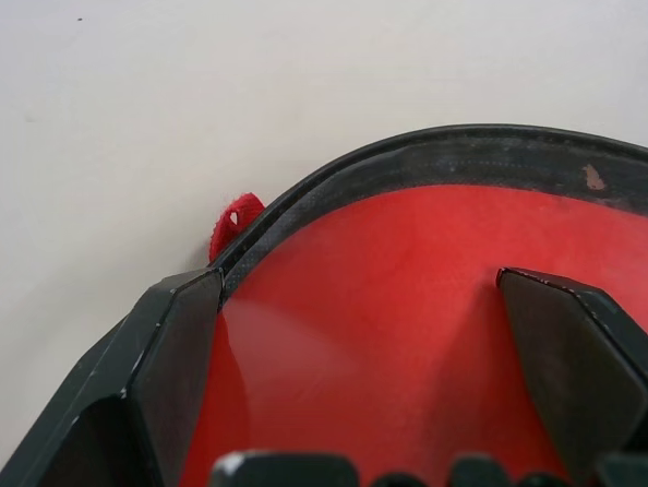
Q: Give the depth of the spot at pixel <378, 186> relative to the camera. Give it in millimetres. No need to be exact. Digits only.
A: 121
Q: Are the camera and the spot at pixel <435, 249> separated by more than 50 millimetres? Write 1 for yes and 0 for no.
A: 1
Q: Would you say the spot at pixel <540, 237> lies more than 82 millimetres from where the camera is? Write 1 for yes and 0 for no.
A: 1
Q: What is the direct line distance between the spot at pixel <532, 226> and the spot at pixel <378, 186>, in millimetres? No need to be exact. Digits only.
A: 44
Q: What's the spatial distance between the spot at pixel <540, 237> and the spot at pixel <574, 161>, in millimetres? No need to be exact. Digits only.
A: 28
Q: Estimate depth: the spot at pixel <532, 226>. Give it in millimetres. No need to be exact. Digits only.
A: 119
